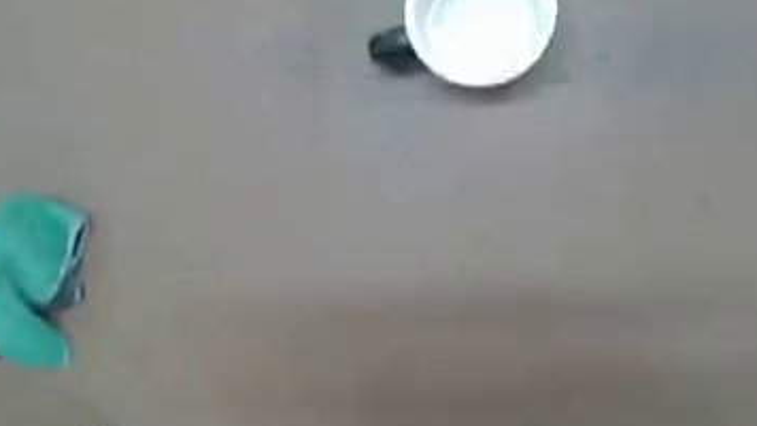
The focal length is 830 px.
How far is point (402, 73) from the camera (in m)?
0.608
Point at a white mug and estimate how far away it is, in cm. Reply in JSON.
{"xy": [481, 13], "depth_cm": 58.3}
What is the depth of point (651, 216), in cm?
60.3
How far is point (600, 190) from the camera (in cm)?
60.5
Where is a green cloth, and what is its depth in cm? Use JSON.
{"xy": [11, 275], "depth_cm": 62.0}
